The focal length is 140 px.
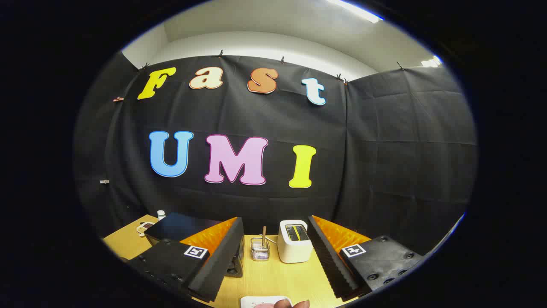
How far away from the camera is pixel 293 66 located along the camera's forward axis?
33.94 inches

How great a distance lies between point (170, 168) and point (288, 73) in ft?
3.520

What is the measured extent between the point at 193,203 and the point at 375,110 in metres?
1.414

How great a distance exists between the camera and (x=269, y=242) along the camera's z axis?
57.3 centimetres

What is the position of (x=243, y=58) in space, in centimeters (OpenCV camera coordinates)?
(-24.9, -86.4, 75.2)

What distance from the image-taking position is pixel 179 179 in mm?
652

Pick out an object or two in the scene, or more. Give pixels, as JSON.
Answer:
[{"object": "dark toaster oven", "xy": [181, 227]}, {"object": "small wire holder", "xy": [260, 249]}, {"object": "small white bottle", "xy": [161, 214]}, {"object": "white dish", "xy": [142, 228]}, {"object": "wooden bench", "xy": [274, 277]}, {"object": "white plate", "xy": [264, 301]}]

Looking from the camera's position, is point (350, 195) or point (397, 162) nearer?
point (397, 162)

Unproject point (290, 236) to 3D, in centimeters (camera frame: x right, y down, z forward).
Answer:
(5.0, 33.0, 44.8)

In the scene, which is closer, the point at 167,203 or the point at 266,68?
the point at 167,203

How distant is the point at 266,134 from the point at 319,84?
0.663 m

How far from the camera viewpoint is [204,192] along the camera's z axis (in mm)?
693

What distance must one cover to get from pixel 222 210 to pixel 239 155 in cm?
37.4

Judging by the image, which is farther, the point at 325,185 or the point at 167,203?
the point at 325,185

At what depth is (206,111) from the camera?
0.701 metres

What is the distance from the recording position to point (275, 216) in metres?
0.797

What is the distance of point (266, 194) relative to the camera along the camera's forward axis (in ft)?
2.579

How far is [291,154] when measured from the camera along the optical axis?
83.1 centimetres
